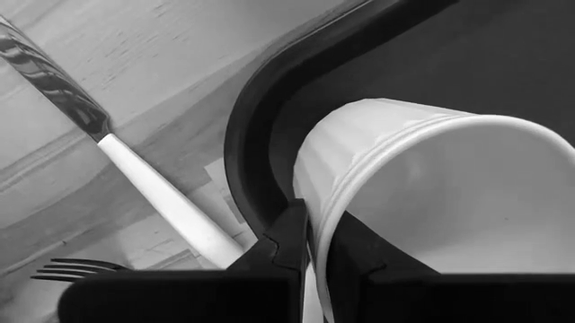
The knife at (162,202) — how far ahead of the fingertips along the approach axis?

approximately 59 mm

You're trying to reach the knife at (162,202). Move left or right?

left

